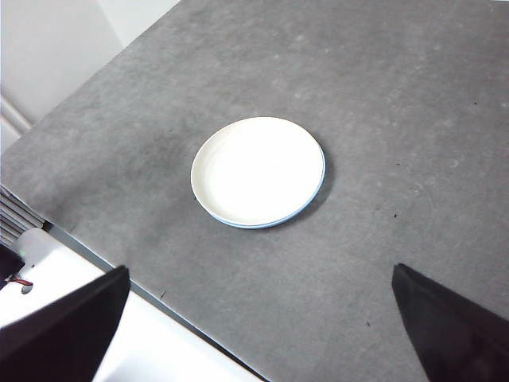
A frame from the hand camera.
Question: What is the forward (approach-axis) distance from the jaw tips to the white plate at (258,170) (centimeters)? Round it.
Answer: 43

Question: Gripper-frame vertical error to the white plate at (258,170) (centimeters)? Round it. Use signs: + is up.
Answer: -10

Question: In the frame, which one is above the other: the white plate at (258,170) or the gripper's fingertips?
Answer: the white plate at (258,170)

